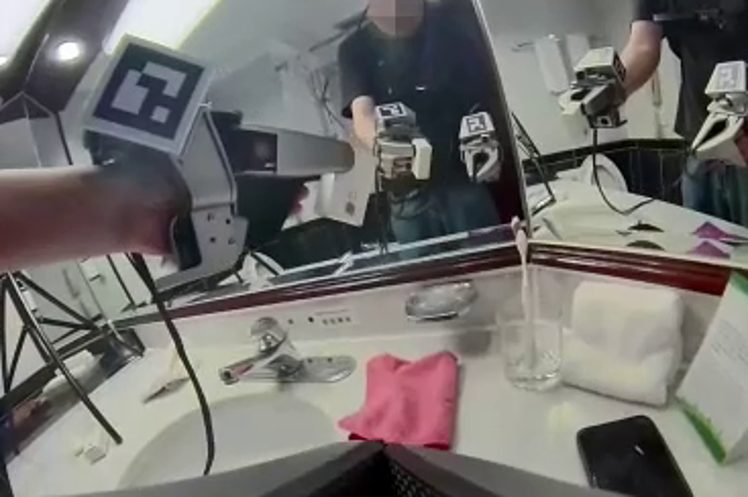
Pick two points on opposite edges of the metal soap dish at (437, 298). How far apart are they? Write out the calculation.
Actual size ≈ 10.5 cm
Opposite edges: (405, 307), (476, 297)
Size in pixels = √((476 - 405)² + (307 - 297)²) = 72 px
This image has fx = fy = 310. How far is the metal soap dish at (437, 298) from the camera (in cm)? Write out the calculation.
Depth = focal length × actual size / size in pixels = 310 × 10.5 / 72 = 45.2 cm
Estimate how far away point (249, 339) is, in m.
0.688
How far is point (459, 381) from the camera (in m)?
0.400
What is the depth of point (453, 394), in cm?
36.9
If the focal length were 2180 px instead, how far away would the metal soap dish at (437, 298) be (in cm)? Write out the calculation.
Depth = focal length × actual size / size in pixels = 2180 × 10.5 / 72 = 317.9 cm
